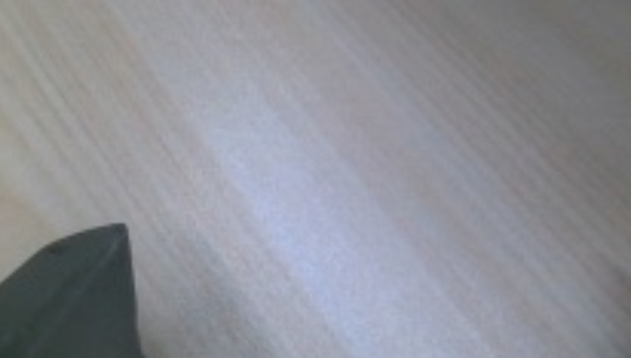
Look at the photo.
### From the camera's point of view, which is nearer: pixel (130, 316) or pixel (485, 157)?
Pixel (130, 316), it seems.

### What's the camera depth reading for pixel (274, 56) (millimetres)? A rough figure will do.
Estimated at 132 mm.

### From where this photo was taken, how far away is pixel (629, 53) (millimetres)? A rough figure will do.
128 mm or so.

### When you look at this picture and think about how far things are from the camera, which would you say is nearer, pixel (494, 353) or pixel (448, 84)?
Looks like pixel (494, 353).

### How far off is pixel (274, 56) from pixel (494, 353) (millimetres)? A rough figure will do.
It's about 70 mm.

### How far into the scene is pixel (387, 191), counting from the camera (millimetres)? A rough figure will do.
115 mm from the camera.

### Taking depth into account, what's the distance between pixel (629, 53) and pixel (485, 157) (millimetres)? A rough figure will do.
The distance is about 39 mm.

